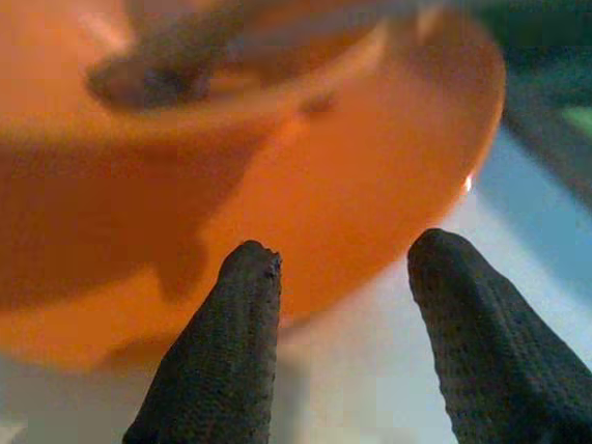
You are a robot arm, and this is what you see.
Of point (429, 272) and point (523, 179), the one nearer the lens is point (429, 272).
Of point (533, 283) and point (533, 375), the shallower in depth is point (533, 375).
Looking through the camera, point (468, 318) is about 70 mm away.
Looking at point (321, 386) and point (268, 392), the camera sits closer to point (268, 392).
